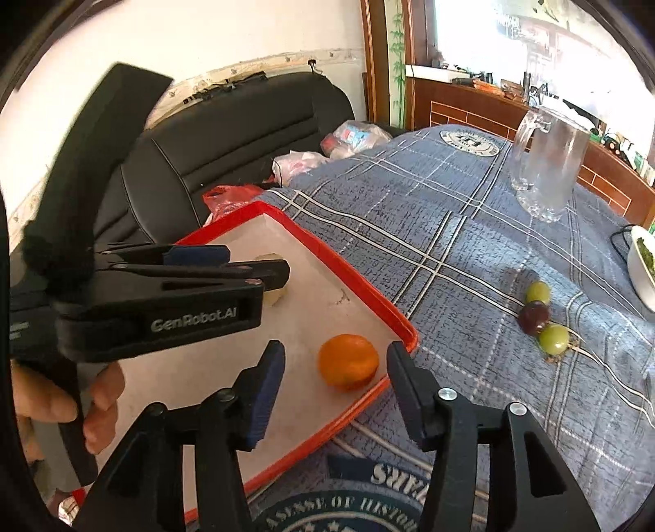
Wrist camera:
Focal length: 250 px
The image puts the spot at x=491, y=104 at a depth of 65.6 cm.
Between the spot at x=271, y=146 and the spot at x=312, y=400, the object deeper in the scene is the spot at x=271, y=146.
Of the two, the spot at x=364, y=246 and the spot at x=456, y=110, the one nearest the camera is the spot at x=364, y=246.
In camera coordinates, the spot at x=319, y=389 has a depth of 14.9 cm.
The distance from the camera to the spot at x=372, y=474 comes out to 11.4 cm.
